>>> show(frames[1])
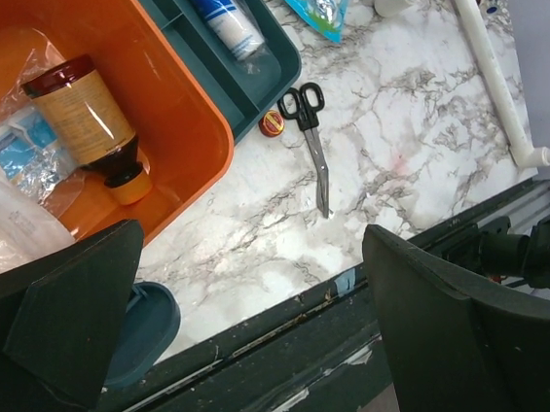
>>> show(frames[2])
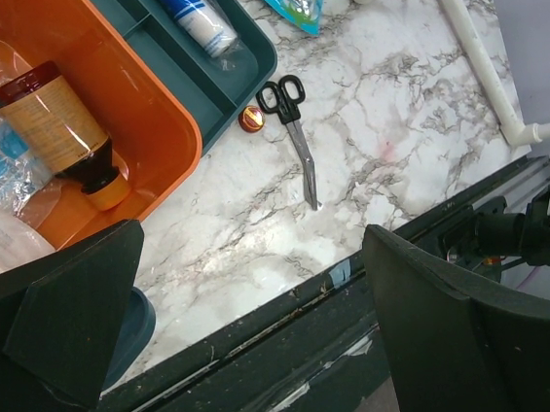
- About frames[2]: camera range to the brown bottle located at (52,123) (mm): 229
